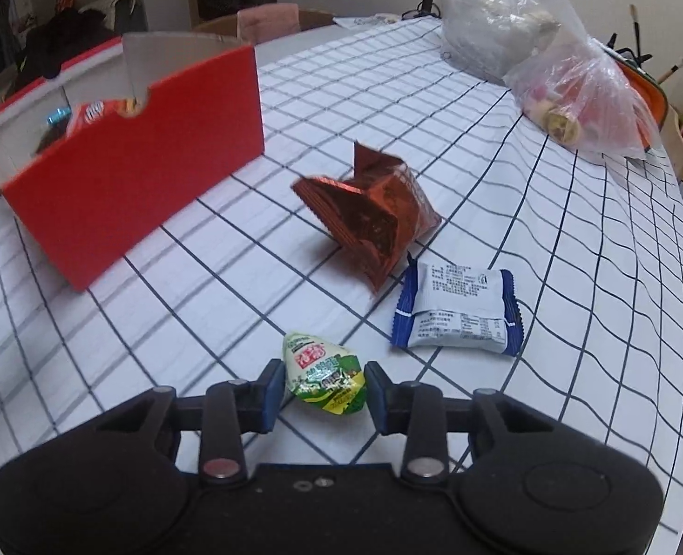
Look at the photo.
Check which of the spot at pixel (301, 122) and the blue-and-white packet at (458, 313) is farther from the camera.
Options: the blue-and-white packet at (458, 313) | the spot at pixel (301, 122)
the spot at pixel (301, 122)
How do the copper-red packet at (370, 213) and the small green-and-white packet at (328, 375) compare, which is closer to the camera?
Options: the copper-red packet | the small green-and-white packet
the small green-and-white packet
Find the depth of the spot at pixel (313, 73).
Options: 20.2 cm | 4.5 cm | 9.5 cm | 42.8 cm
42.8 cm
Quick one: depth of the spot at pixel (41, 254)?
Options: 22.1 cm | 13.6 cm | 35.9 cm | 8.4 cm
22.1 cm
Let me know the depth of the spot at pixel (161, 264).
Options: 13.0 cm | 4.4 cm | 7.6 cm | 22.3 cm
22.3 cm
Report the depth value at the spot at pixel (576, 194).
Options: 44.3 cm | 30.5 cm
30.5 cm
